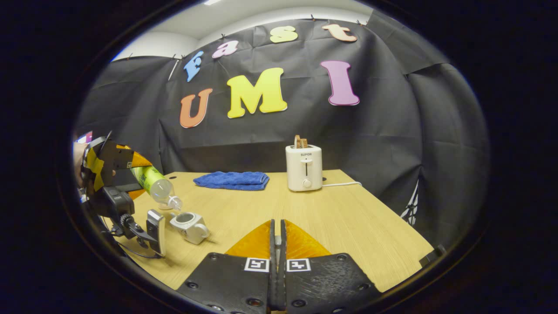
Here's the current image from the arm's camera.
Measured in 3D, the distance from the spot at pixel [176, 142] to the spot at pixel [313, 66] is 108.8 cm.
Measured in 3D, the distance from the spot at pixel [195, 151] to the spot at pixel [323, 83] is 90.0 cm.
Measured in 3D, the distance from the spot at pixel [213, 111] to the spot at pixel [226, 114] is 11.6 cm.
The spot at pixel [213, 111] is at a depth of 75.7 cm.
The distance from the camera to the spot at pixel [176, 142] comes out to 82.4 cm.
The distance between the lens and the spot at pixel [313, 66] is 57.2 cm.
